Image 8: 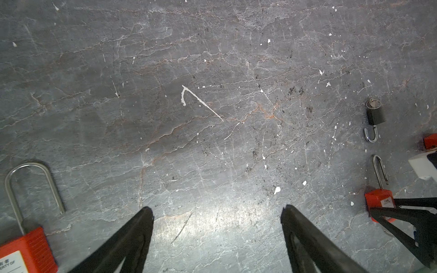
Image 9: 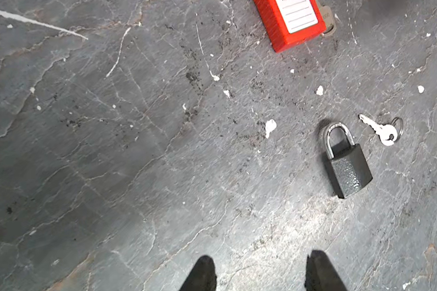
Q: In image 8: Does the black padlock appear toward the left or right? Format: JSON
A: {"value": "right"}
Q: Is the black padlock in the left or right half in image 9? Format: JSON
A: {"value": "right"}
